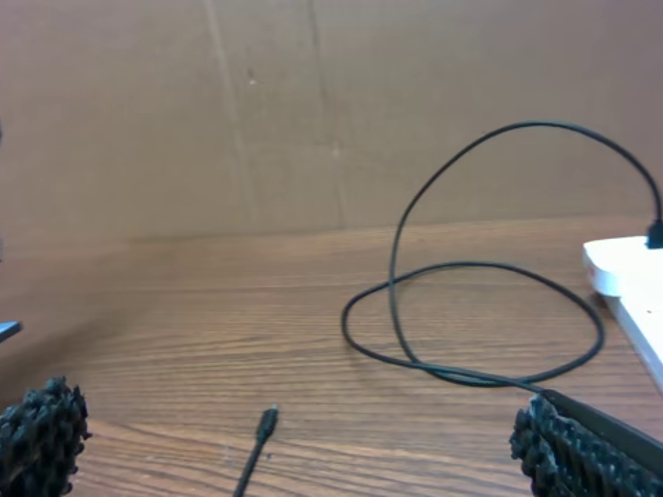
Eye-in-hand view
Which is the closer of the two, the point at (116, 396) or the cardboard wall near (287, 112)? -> point at (116, 396)
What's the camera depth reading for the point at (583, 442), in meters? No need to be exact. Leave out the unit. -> 0.08
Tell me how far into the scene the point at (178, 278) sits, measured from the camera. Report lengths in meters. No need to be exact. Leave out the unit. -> 0.60
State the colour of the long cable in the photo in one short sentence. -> The long cable is black.
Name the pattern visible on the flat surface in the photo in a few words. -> Brown wood grain
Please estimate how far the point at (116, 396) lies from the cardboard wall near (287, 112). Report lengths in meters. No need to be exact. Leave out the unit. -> 0.41
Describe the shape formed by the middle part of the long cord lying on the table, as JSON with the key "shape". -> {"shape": "loop"}
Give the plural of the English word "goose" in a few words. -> The plural is "geese"
